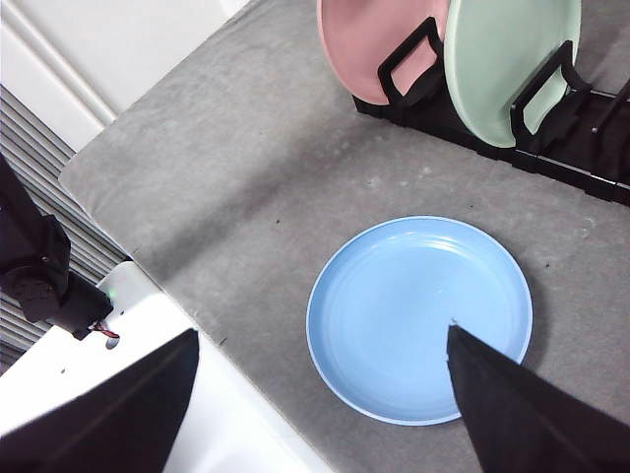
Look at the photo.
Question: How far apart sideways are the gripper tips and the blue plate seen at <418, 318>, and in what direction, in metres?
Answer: 0.088 right

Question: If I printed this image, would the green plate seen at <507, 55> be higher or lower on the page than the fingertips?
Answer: Higher

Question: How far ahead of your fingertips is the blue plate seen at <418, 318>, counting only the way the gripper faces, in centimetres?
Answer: 25.1

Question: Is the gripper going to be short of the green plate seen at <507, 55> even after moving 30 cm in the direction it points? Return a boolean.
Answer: True

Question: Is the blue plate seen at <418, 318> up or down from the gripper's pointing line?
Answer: down

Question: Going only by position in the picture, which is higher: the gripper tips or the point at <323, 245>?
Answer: The point at <323, 245>

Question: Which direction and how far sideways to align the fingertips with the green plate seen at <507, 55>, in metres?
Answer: 0.182 right

